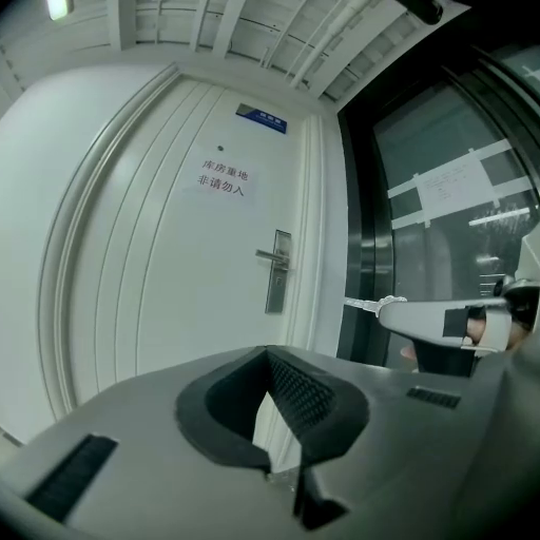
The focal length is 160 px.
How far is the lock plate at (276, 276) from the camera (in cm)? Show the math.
True size: about 33.4 cm
Opposite edges: (274, 313), (282, 231)
Size in the image = sqrt((282 - 274)^2 + (313 - 231)^2) = 82 px
Depth = focal length * true size / size in the image = 160 * 33.4 / 82 = 65.2 cm
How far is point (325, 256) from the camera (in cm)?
67.9
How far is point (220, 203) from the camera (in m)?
0.57
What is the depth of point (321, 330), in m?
0.64
